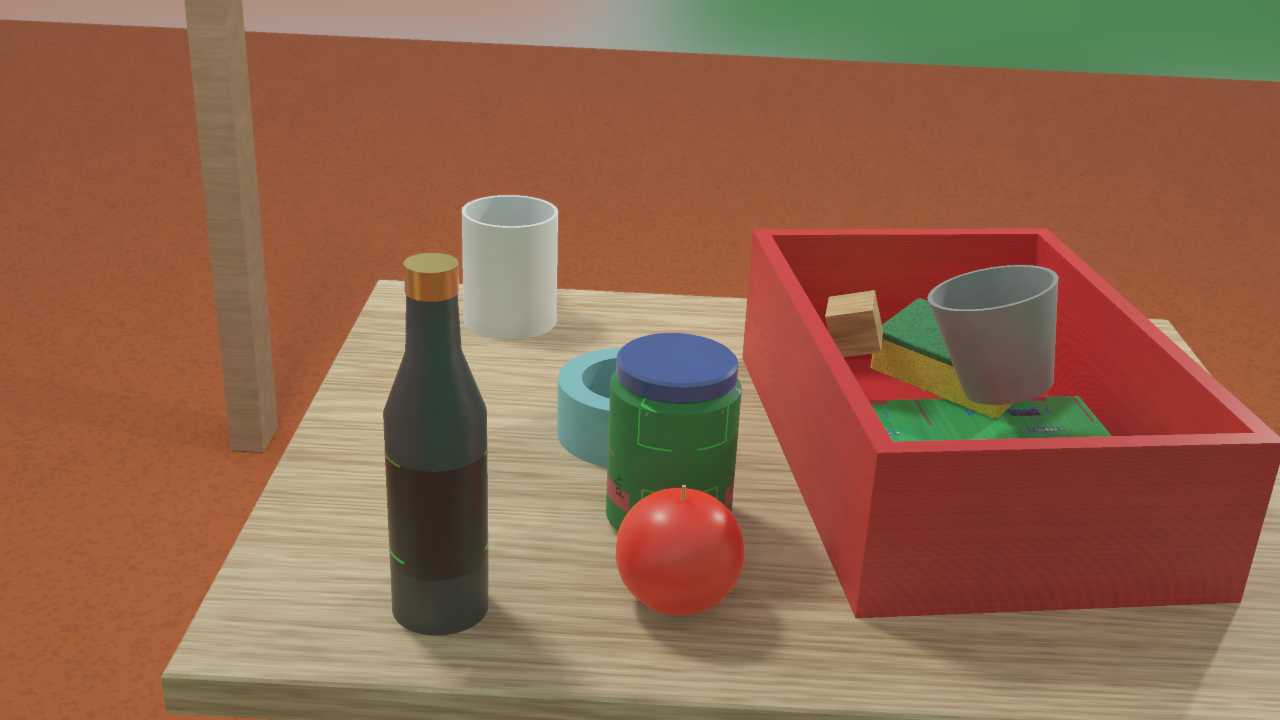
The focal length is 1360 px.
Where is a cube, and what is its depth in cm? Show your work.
Pixel: (855, 323)
Edges: (849, 294), (858, 354)
Size in pixels = sqrt((858 - 849)^2 + (354 - 294)^2) = 61 px
Actual size ≈ 4.5 cm
Distance from the camera = focal length * actual size / size in pixels = 1360 * 4.5 / 61 = 100.3 cm
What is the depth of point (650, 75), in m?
5.047
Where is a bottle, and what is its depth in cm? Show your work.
Pixel: (436, 463)
Edges: (384, 445), (486, 443)
Size in pixels = sqrt((486 - 384)^2 + (445 - 443)^2) = 102 px
Actual size ≈ 5.8 cm
Distance from the camera = focal length * actual size / size in pixels = 1360 * 5.8 / 102 = 77.3 cm
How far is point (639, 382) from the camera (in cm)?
87.0
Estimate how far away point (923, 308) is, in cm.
108.1
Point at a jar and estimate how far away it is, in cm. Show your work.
Pixel: (672, 420)
Edges: (609, 430), (737, 435)
Size in pixels = sqrt((737 - 609)^2 + (435 - 430)^2) = 128 px
Actual size ≈ 8.4 cm
Distance from the camera = focal length * actual size / size in pixels = 1360 * 8.4 / 128 = 89.2 cm
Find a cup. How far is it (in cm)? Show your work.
Pixel: (1000, 336)
Edges: (941, 335), (1055, 335)
Size in pixels = 1055 - 941 = 114 px
Actual size ≈ 7.6 cm
Distance from the camera = focal length * actual size / size in pixels = 1360 * 7.6 / 114 = 90.7 cm
